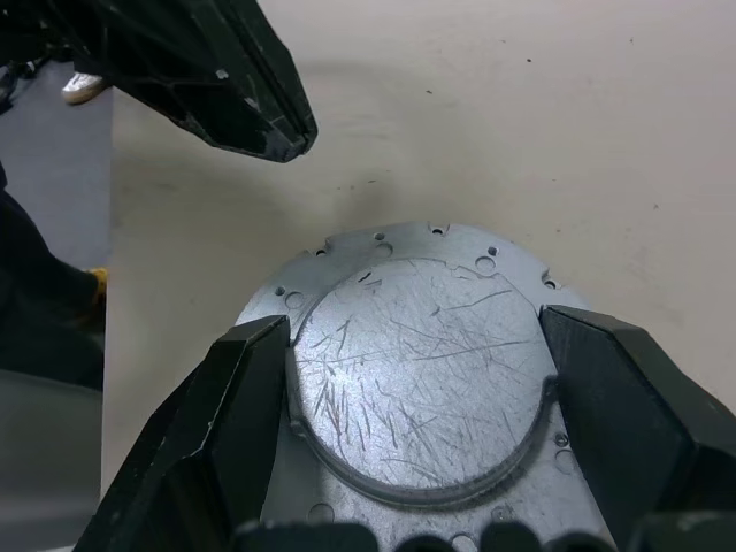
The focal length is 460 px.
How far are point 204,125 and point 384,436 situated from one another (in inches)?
2.87

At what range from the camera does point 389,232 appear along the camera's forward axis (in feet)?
0.380

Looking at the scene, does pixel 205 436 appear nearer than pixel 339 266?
Yes

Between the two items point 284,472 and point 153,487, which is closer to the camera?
point 153,487

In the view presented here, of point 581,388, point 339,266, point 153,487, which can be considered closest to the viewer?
point 153,487

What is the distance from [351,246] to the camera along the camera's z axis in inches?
4.49

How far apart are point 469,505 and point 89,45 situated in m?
0.112

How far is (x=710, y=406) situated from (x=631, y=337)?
1.5cm

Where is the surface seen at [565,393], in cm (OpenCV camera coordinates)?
(4.0, 2.4, 9.0)

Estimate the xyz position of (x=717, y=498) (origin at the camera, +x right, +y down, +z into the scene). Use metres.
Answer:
(0.046, 0.029, 0.059)

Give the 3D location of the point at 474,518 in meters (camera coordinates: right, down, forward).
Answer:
(0.020, 0.044, 0.081)

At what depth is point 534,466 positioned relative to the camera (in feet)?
0.282

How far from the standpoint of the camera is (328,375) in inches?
3.75

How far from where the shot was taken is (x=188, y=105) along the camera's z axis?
0.090 meters

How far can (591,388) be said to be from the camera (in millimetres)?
80

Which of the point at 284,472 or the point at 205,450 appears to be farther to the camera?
the point at 284,472

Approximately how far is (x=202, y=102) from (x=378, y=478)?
0.263 feet

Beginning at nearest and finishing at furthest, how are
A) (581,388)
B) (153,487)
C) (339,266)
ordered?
(153,487) → (581,388) → (339,266)

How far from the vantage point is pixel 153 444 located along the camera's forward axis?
0.062m

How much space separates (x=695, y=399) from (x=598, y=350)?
0.016m

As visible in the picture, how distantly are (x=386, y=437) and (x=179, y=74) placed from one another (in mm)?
77

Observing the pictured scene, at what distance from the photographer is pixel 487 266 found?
0.108 m

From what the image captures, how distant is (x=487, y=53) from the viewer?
222 mm
